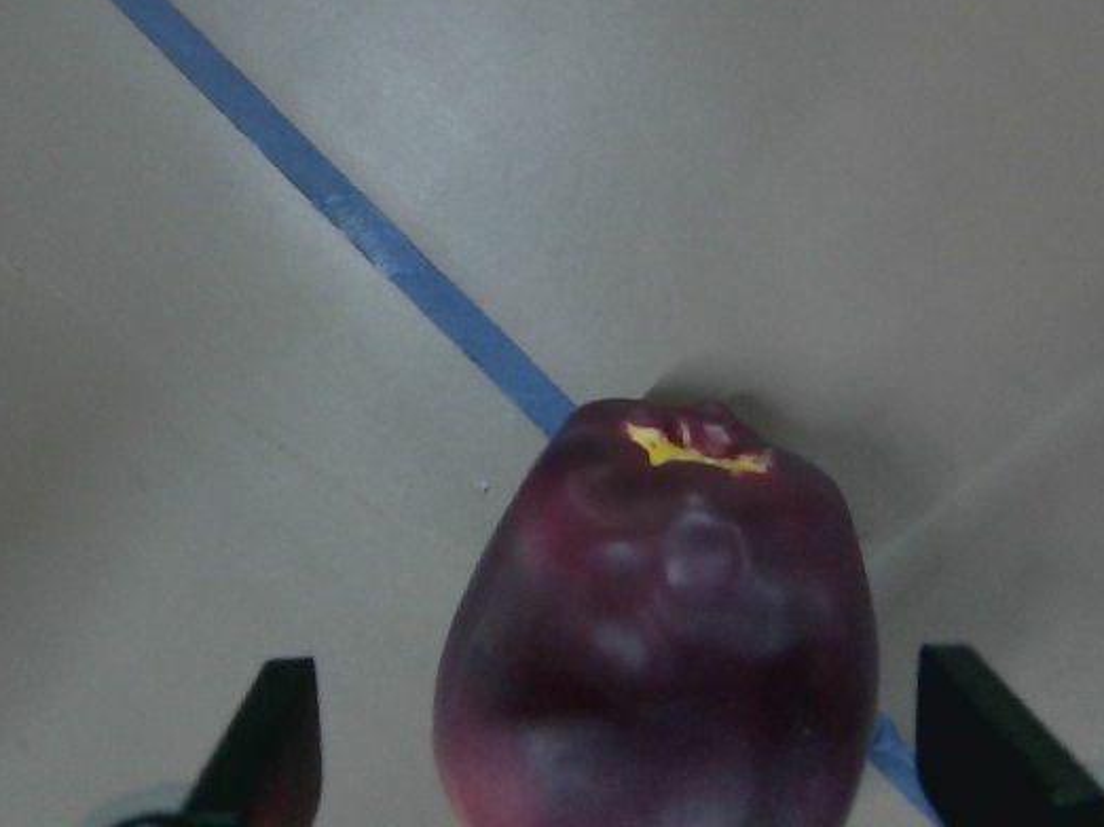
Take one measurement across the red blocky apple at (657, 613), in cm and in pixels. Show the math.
True size ~ 7.2 cm
Opposite edges: (457, 613), (872, 613)
Apparent size = 872 - 457 = 415 px
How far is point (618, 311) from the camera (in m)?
0.204
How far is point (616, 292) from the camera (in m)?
0.203
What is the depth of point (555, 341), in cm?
20.9
